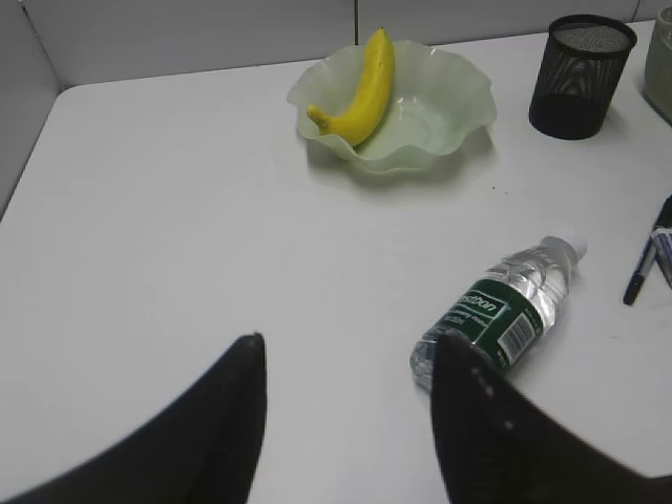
point x=177, y=124 farther than point x=465, y=412 by: 51.5 cm
depth at point x=142, y=27: 63.9 cm
point x=308, y=49 z distance from camera: 69.0 cm
lens-to-point x=649, y=30 distance: 69.9 cm
farther item, point x=570, y=66 vs point x=635, y=423: point x=570, y=66
point-to-point distance point x=635, y=423–point x=649, y=30: 57.4 cm
